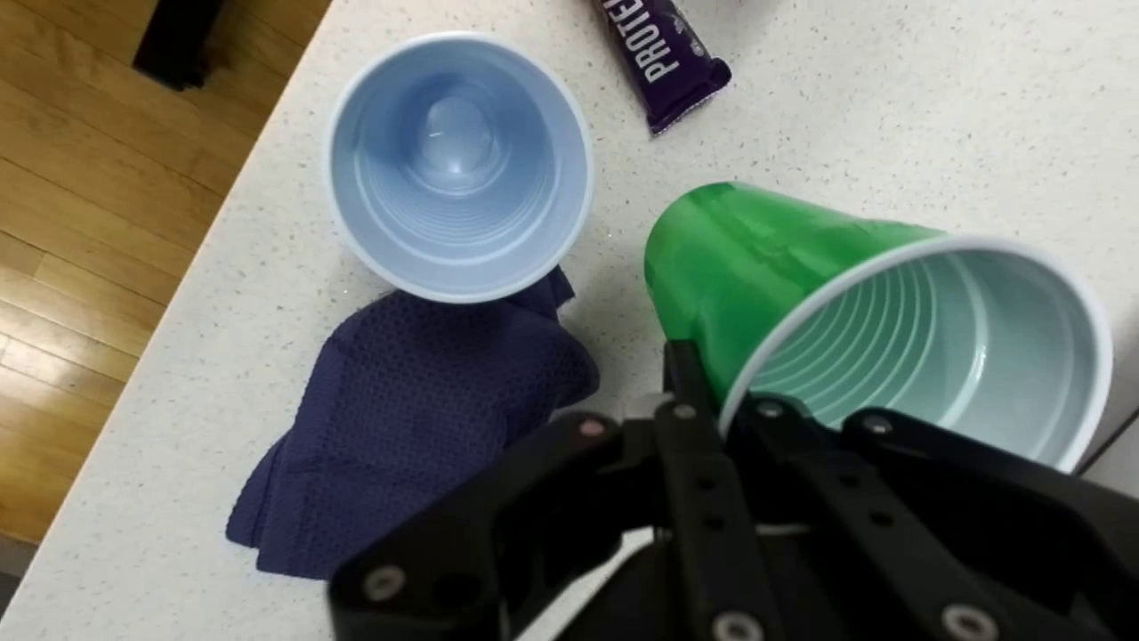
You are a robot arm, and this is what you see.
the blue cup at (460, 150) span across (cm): 9
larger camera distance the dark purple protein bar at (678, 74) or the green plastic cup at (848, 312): dark purple protein bar
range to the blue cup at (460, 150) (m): 0.33
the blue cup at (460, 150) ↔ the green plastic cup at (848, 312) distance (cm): 20
